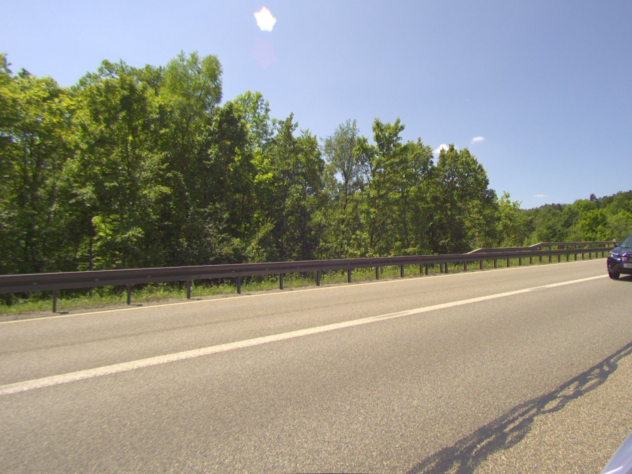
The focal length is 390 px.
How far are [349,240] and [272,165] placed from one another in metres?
7.74

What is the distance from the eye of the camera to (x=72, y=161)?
15.2 m

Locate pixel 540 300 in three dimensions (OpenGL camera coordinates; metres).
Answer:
(5.15, -1.41, -8.78)

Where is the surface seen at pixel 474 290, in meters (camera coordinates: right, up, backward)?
(4.29, -1.39, -10.40)

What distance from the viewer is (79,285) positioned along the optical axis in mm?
8028

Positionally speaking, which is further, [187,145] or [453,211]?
[453,211]

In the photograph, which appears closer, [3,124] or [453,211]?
[3,124]

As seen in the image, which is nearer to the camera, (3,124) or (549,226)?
(3,124)

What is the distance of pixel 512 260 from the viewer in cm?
2118

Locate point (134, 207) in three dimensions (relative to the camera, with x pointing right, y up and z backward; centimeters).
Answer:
(-624, 97, -1387)

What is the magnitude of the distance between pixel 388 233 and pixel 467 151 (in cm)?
1233

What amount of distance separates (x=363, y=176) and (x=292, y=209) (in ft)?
17.3

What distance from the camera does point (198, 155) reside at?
18758mm

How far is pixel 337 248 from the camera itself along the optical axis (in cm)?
2959

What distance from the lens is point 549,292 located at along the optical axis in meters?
10.0

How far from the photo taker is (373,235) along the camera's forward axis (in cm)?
2345

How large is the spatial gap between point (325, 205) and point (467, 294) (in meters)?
17.5

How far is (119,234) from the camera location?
12514mm

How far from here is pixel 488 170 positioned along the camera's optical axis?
28.5m

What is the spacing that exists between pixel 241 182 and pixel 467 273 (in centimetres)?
1278

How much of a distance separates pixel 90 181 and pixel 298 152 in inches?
456

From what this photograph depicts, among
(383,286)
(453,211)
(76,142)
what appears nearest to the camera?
(383,286)

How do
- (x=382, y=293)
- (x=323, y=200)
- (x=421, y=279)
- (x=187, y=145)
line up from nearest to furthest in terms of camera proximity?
(x=382, y=293) → (x=421, y=279) → (x=187, y=145) → (x=323, y=200)
